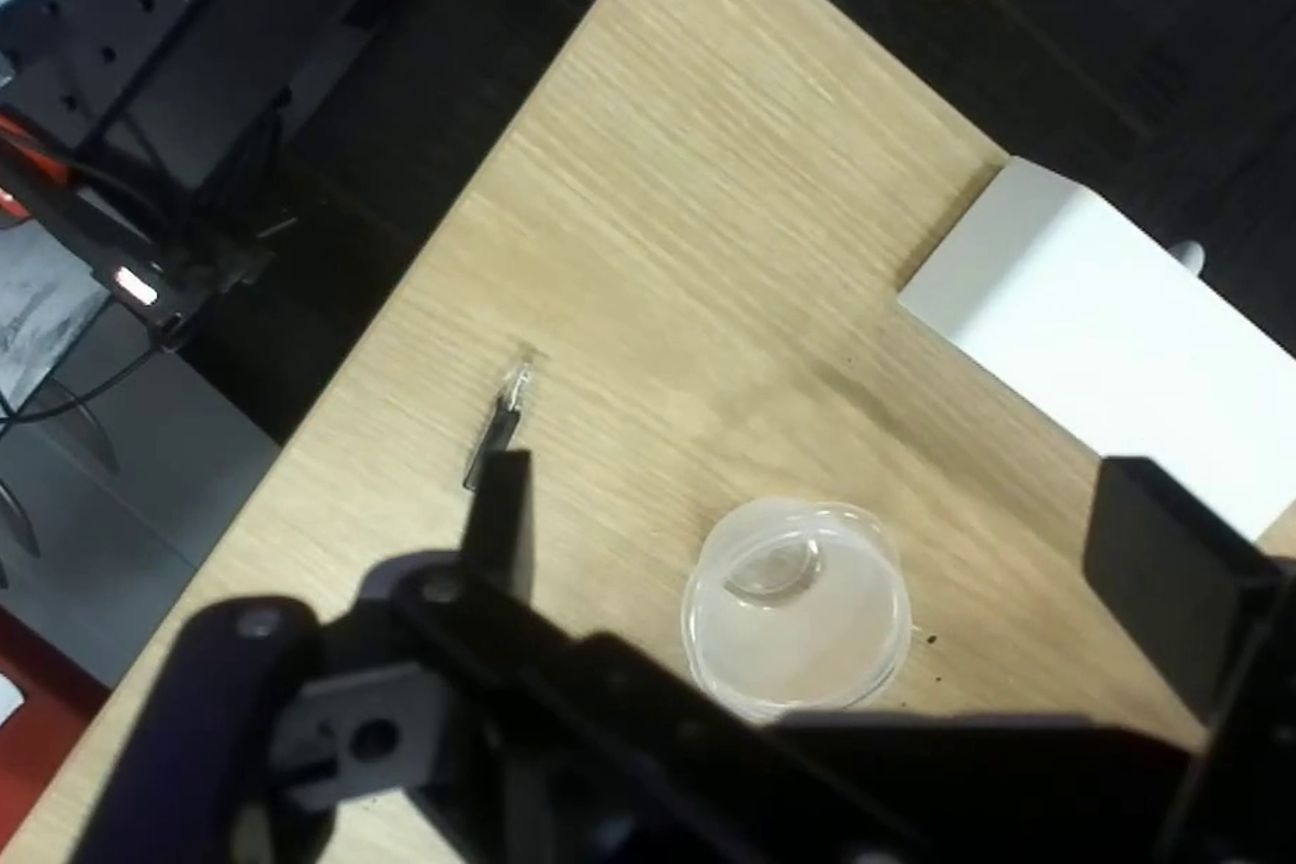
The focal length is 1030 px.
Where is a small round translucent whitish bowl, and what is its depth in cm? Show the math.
Position in the image: (833, 639)
Endpoints: (681, 624), (906, 585)
Span in pixels = sqrt((906 - 681)^2 + (624 - 585)^2) = 228 px
True span: about 9.5 cm
Depth = focal length * true span / span in pixels = 1030 * 9.5 / 228 = 42.9 cm
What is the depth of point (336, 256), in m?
1.137
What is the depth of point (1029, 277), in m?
0.403
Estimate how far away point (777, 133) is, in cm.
42.9
